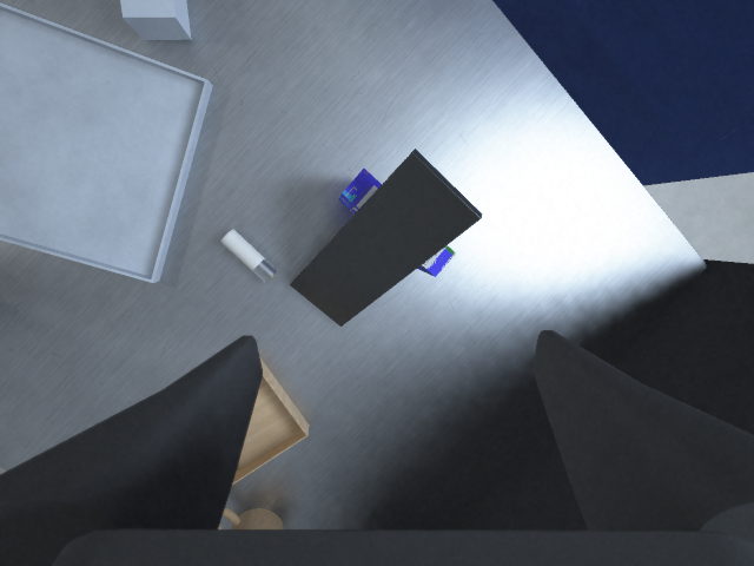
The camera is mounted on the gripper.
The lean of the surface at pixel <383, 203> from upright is 48 degrees.
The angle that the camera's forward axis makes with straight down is 11 degrees.
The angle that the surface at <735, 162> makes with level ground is 90 degrees.
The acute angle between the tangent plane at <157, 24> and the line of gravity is 0 degrees.
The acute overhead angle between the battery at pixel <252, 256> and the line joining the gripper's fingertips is 47 degrees.
